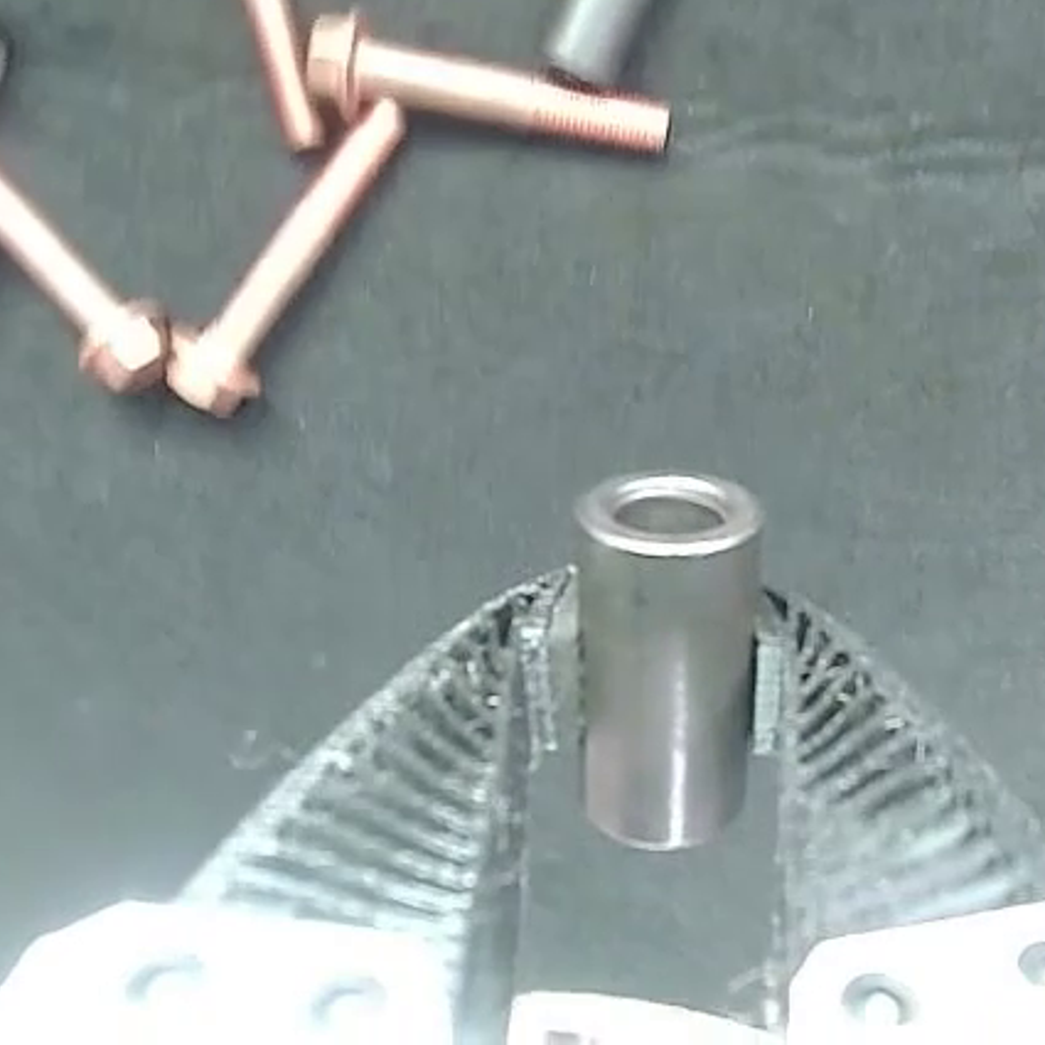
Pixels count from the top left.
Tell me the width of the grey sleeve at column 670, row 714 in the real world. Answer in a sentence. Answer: That'd be about 1.8 centimeters.
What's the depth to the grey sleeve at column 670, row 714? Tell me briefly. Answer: Depth: 11.7 centimeters.
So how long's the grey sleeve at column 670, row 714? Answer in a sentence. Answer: It measures roughly 4.1 centimeters.
